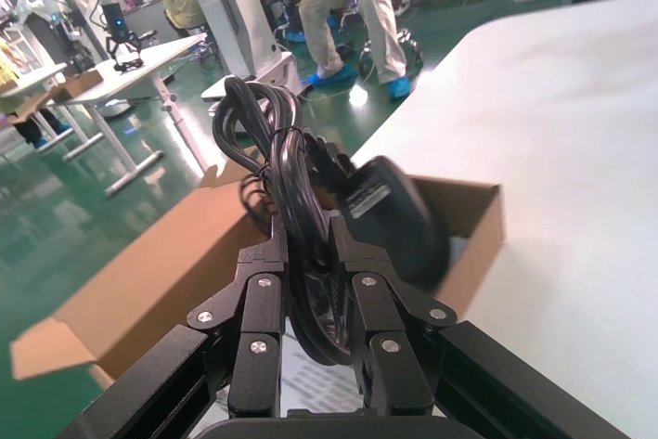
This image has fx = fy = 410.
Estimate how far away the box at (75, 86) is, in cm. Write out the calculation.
Actual span ≈ 23.2 cm
Opposite edges: (52, 98), (99, 74)
Span in the image = sqrt((99 - 52)^2 + (98 - 74)^2) = 53 px
Depth = focal length * actual span / span in the image = 410 * 23.2 / 53 = 179.5 cm
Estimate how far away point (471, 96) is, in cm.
45.1
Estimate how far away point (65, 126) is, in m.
4.502
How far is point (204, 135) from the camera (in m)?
2.811
